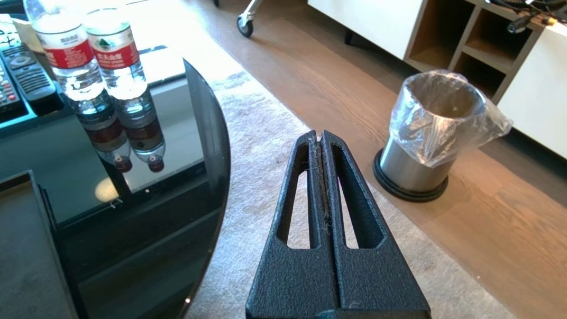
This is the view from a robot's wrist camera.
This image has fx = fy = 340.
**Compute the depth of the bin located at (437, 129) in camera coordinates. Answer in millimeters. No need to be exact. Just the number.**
791

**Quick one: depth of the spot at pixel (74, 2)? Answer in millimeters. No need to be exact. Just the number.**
454

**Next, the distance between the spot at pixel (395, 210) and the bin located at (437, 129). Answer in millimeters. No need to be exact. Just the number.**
287

